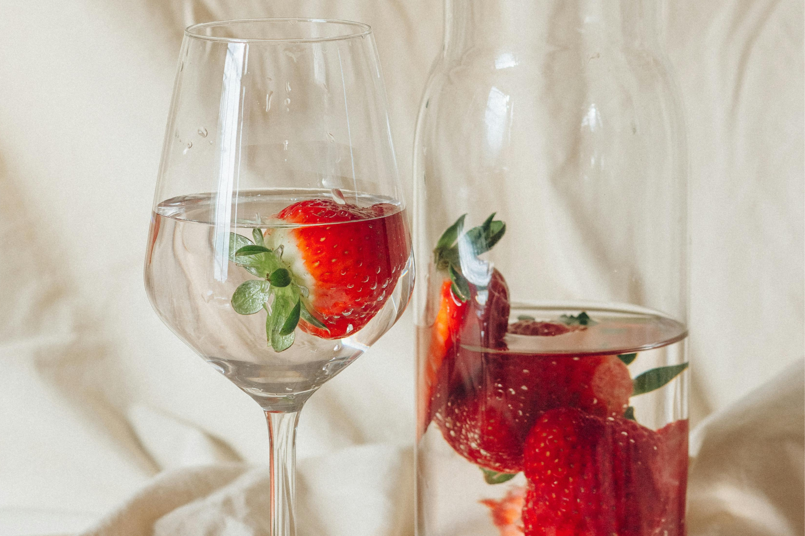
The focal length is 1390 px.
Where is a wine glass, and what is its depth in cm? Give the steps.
Location: (278, 212)
Opposite edges: (278, 19), (282, 534)
Apparent span = √((282 - 278)² + (534 - 19)²) = 515 px
True span ≈ 15.4 cm
Depth = focal length × true span / apparent span = 1390 × 15.4 / 515 = 41.6 cm
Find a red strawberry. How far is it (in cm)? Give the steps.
Location: (524, 400)
Opposite edges: (442, 430), (625, 366)
Apparent span = √((625 - 442)² + (430 - 366)²) = 194 px
True span ≈ 6.8 cm
Depth = focal length × true span / apparent span = 1390 × 6.8 / 194 = 48.7 cm
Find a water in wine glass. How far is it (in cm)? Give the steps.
Location: (278, 278)
Opposite edges: (147, 283), (411, 281)
Apparent span = √((411 - 147)² + (283 - 281)²) = 264 px
True span ≈ 7.8 cm
Depth = focal length × true span / apparent span = 1390 × 7.8 / 264 = 41.1 cm
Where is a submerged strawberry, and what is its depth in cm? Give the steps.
Location: (462, 314)
Opposite edges: (420, 434), (493, 214)
Apparent span = √((493 - 420)² + (434 - 214)²) = 232 px
True span ≈ 8.3 cm
Depth = focal length × true span / apparent span = 1390 × 8.3 / 232 = 49.7 cm
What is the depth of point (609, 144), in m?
0.49
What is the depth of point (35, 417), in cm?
66.0
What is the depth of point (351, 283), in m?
0.41
